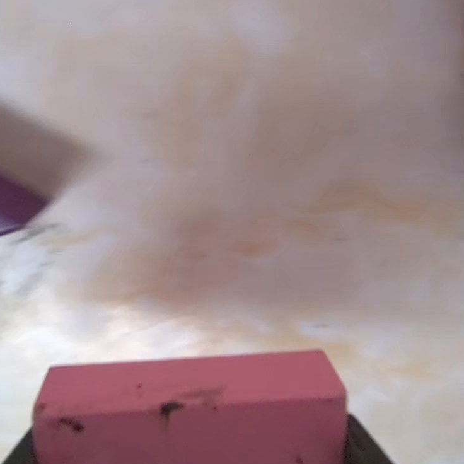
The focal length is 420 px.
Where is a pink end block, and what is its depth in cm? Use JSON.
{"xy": [208, 439], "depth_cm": 8.5}
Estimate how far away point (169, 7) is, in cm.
12.4
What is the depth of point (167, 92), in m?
0.128
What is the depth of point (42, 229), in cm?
13.2
